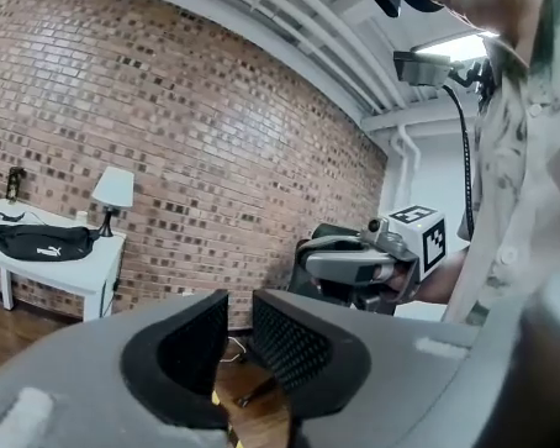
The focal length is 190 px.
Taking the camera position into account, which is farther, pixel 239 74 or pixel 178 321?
pixel 239 74

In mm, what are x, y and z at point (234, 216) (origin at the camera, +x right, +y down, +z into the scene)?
(-307, -49, 1254)

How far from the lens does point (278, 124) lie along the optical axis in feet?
4.28

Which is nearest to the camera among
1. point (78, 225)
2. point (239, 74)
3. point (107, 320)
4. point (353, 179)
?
point (107, 320)

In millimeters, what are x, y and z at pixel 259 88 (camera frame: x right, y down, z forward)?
(-107, -989, 1151)

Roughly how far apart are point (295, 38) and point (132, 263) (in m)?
2.14

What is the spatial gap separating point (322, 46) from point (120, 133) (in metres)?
1.70

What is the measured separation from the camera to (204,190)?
1084 millimetres

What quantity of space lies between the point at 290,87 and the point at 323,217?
1.20 m

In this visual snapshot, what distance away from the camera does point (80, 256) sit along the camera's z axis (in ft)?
1.41

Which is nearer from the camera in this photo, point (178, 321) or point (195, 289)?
point (178, 321)

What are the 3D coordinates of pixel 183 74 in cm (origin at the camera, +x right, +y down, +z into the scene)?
(-55.6, -92.6, 82.2)

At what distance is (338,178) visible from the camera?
1.84 meters

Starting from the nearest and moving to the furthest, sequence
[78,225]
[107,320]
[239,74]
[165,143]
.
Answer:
[107,320] < [78,225] < [165,143] < [239,74]

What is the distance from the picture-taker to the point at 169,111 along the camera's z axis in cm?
84.1

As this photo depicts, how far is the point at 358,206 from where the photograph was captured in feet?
7.07

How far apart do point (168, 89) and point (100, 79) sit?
0.42 meters

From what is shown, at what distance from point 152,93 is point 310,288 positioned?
5.238 ft

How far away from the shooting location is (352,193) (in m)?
2.03

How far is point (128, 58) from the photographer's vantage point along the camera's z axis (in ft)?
1.95

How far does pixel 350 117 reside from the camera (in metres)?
1.82

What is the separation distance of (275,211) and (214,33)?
1413mm

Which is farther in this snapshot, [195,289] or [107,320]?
[195,289]
